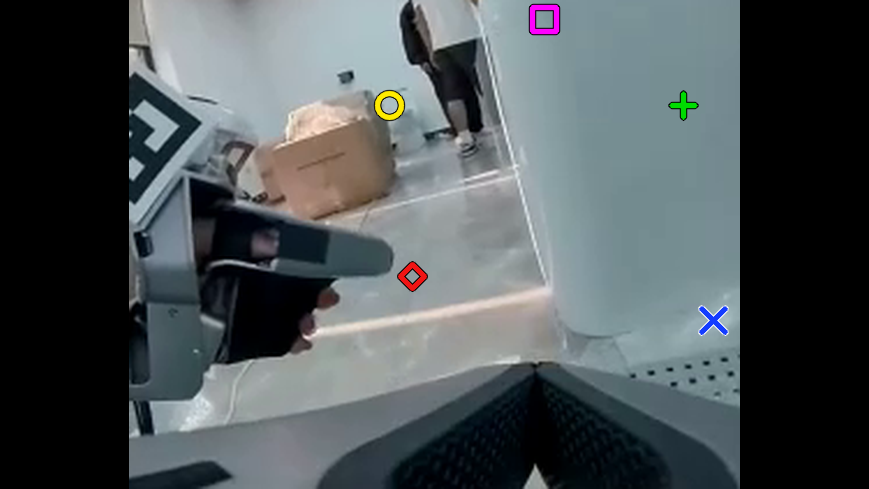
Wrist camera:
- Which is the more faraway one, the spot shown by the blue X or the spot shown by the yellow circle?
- The spot shown by the yellow circle
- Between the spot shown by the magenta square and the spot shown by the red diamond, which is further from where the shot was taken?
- The spot shown by the red diamond
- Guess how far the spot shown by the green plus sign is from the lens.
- 366 millimetres
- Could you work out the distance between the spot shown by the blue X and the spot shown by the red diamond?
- 770 millimetres
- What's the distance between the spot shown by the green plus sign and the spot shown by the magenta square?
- 225 millimetres
